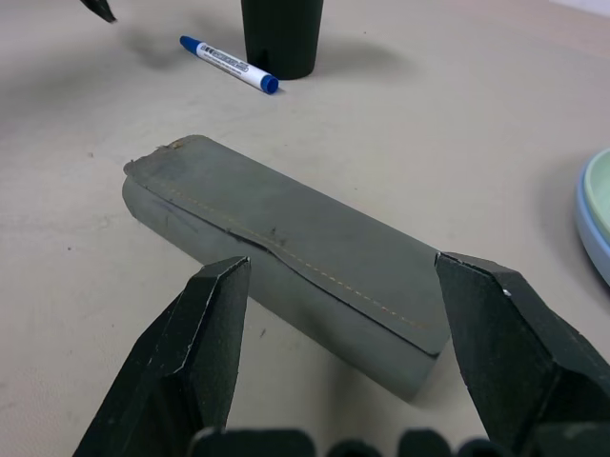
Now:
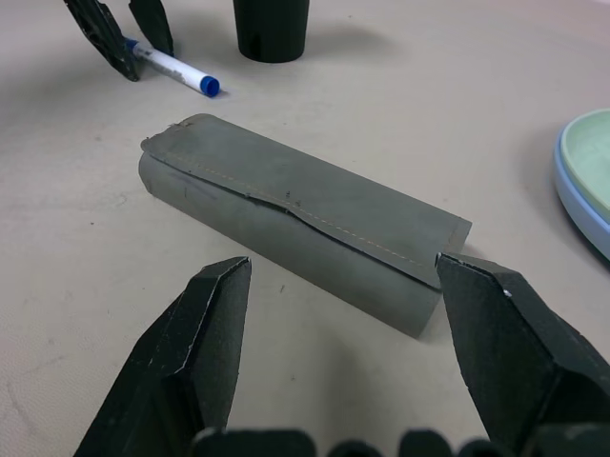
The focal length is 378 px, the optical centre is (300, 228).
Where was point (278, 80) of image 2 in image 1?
[284, 98]
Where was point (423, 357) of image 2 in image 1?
[415, 426]
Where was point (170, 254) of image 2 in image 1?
[147, 287]
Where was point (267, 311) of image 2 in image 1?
[244, 359]
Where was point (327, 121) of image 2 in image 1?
[331, 144]
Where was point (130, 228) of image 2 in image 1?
[109, 254]
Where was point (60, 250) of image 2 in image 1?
[32, 277]
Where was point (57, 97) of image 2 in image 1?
[55, 109]
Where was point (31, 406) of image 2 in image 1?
out of view
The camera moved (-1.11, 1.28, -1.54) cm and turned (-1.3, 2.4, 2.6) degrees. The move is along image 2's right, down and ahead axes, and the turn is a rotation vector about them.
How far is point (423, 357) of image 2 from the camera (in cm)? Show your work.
Match in image 1: (415, 426)
Lens distortion: small
With the camera's turn undone = (415, 426) rotated by (1.3, -2.4, -2.6) degrees = (405, 408)
Disparity in y = 408 - 357 = 51 px
Pixels from centre = 408 - 228 = 180 px
Depth = (focal length * move down - pixels from centre * move ahead) / disparity = (378 * 1.28 - 180 * (-1.54)) / 51 = (483.84 - (-277.2)) / 51 = 761.04 / 51 = 14.9 cm
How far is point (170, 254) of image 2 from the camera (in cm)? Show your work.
Match in image 1: (147, 287)
Lens distortion: small
With the camera's turn undone = (147, 287) rotated by (1.3, -2.4, -2.6) degrees = (132, 287)
Disparity in x = 132 - 170 = -38 px
Pixels from centre = 132 - 300 = -168 px
Depth = (focal length * move right - pixels from centre * move ahead) / disparity = (378 * (-1.11) - (-168) * (-1.54)) / (-38) = (-419.58 - 258.72) / (-38) = -678.3 / (-38) = 17.8 cm
